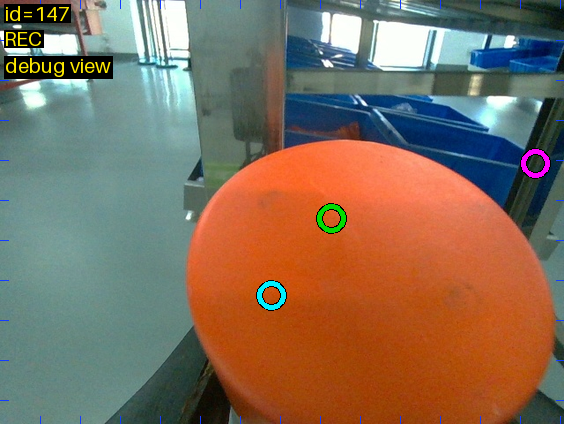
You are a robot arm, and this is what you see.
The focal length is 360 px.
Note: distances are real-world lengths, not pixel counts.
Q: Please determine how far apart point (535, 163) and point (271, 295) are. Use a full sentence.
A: The direct distance between point (535, 163) and point (271, 295) works out to 89.2 centimeters.
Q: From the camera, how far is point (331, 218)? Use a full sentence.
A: From the viewpoint of this photo, point (331, 218) is 7.4 centimeters away.
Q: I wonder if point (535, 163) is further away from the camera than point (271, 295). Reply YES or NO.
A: YES
